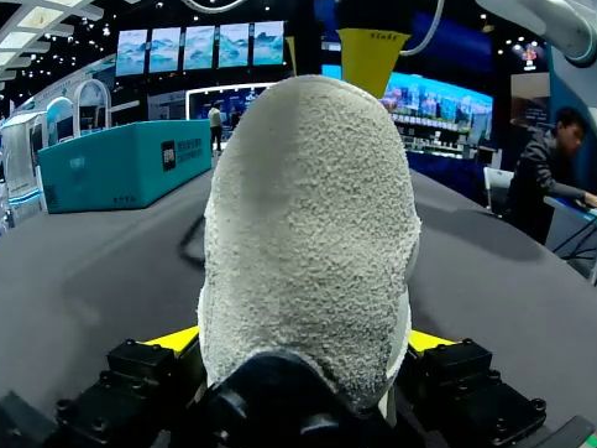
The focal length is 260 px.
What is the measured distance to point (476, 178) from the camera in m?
2.169

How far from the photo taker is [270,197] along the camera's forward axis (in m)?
0.066

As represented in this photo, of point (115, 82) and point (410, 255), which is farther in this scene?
point (115, 82)

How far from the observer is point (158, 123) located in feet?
1.288

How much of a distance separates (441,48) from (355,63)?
310.7cm

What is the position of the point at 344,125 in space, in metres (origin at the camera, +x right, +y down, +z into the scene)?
(0.012, -0.026, 0.065)

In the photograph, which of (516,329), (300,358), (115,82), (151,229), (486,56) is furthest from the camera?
(115,82)

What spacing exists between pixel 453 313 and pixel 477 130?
118.58 inches

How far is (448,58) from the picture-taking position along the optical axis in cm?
210.8

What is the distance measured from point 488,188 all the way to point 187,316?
6.220ft

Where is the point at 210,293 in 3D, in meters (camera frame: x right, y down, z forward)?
(-0.026, 0.020, 0.071)

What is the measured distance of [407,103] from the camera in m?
2.272

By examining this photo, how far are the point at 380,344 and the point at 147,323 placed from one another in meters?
0.153

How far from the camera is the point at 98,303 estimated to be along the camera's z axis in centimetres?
15.7

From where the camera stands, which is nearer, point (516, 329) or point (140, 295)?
point (516, 329)

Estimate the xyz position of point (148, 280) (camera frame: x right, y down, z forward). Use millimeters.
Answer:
(-128, 46, 194)

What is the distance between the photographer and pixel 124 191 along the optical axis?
363mm

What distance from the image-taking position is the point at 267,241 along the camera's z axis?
0.065m

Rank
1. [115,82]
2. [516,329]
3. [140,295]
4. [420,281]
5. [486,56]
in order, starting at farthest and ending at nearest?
[115,82] → [486,56] → [420,281] → [140,295] → [516,329]

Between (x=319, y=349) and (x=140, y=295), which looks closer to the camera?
(x=319, y=349)

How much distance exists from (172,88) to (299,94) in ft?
19.814

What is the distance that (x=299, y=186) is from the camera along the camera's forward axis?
0.065m

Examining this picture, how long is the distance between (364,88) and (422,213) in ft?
1.016
